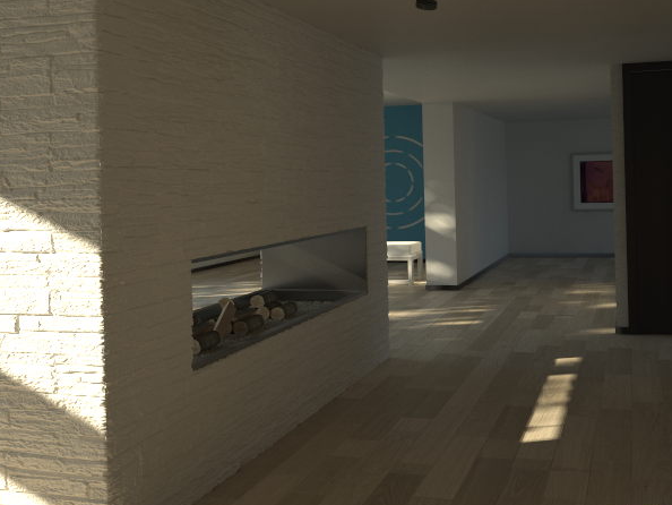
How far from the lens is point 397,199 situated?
14.1 m

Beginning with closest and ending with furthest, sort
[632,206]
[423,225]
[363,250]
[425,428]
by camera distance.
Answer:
1. [425,428]
2. [363,250]
3. [632,206]
4. [423,225]

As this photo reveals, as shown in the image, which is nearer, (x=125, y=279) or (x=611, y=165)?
(x=125, y=279)

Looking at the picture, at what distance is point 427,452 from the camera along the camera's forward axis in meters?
4.36

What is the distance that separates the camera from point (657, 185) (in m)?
7.36

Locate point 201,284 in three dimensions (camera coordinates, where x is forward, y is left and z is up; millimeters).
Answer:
(11609, 1556, -373)

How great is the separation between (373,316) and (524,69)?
2.45m

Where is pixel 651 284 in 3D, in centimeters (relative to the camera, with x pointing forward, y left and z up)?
(743, -225, -22)

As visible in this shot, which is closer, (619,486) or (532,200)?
(619,486)

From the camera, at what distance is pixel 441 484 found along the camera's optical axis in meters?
3.91

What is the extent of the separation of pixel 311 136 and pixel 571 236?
1016 cm

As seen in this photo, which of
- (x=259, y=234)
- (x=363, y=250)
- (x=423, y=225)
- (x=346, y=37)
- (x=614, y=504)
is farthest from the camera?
(x=423, y=225)

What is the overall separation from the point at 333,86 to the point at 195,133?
188 cm

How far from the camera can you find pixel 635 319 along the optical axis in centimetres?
743

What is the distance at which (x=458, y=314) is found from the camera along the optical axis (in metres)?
8.71

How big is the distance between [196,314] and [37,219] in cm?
223

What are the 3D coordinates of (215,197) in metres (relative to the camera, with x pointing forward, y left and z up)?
(3.87, 0.47, 0.21)

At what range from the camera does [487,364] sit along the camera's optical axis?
638 centimetres

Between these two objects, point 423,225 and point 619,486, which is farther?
point 423,225

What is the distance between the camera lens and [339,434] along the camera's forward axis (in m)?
4.67

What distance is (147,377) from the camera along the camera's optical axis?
131 inches

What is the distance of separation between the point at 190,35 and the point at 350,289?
281 cm

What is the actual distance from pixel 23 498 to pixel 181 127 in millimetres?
1356
